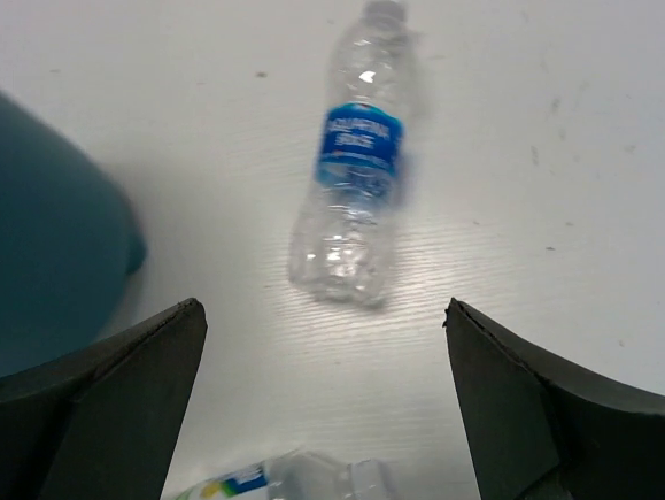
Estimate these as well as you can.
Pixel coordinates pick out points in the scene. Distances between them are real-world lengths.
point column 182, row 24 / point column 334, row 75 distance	0.170 m
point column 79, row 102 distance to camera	0.415 m
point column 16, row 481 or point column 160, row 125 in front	Point column 16, row 481
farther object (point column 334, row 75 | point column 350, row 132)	Point column 334, row 75
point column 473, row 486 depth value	0.275 m
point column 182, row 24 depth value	0.414 m
